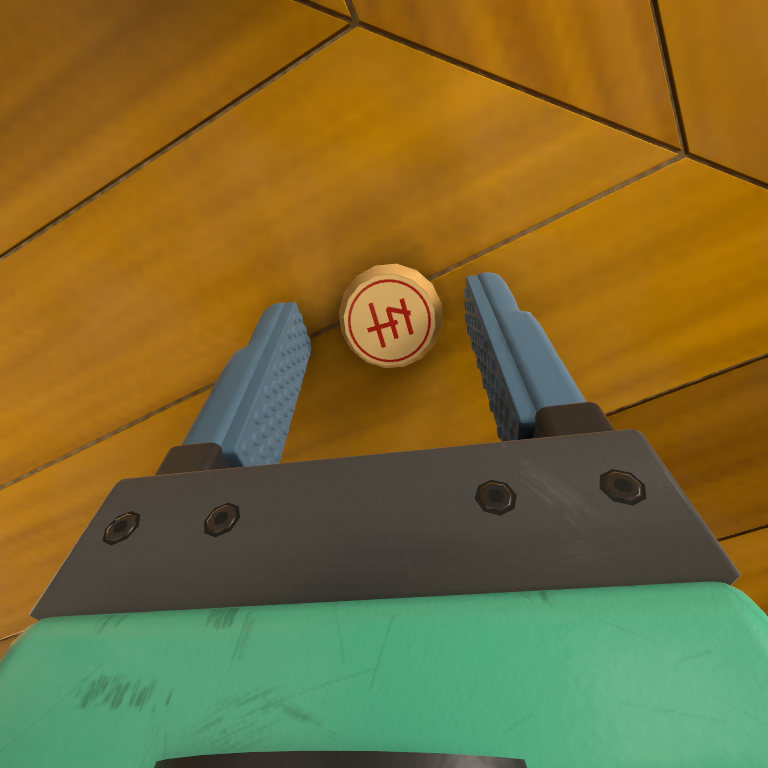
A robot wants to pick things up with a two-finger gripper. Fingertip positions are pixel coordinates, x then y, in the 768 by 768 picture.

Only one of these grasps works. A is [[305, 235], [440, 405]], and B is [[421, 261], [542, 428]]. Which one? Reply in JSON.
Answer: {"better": "A", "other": "finger_hits_object"}

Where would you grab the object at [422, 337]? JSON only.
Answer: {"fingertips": [[311, 285], [471, 338]]}

